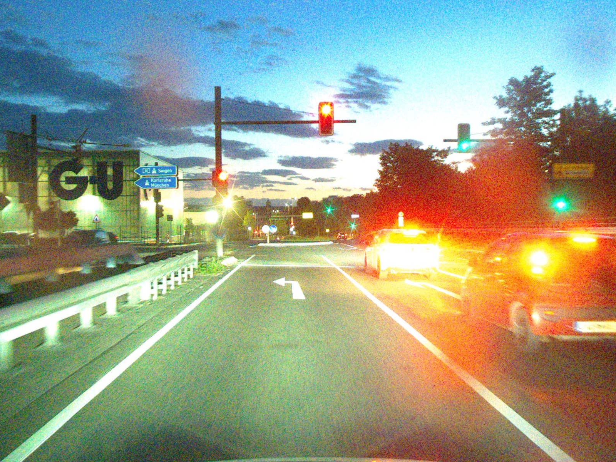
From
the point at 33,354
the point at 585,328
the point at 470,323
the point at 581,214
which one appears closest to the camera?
the point at 585,328

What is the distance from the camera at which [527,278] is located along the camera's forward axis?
7.86 metres

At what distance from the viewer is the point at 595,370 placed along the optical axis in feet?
22.3

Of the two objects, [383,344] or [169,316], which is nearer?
[383,344]

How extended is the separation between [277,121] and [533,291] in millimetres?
20491

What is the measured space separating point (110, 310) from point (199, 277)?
7.67 meters

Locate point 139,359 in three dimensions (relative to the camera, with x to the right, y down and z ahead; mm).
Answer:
(-1913, 1394, 7049)

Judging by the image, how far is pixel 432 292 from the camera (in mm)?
14570

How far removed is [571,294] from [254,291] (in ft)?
27.2

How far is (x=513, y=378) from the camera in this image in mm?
6418

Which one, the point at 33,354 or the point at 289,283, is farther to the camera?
the point at 289,283

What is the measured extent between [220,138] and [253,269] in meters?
7.65

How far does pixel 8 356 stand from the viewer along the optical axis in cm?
625

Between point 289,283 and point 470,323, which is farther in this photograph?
point 289,283

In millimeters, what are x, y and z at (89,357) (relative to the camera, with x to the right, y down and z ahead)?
(-2491, 1375, 7037)

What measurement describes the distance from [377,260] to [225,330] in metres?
10.3

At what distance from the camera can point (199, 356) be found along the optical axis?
7205 millimetres

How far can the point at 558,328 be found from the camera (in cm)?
730

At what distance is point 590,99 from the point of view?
40.3 m

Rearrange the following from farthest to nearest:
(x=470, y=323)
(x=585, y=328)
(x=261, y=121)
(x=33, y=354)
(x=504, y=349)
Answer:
1. (x=261, y=121)
2. (x=470, y=323)
3. (x=504, y=349)
4. (x=33, y=354)
5. (x=585, y=328)

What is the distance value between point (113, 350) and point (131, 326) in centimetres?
186

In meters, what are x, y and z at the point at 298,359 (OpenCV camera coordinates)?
(-0.10, 1.39, 7.06)

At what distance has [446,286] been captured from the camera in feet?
53.1
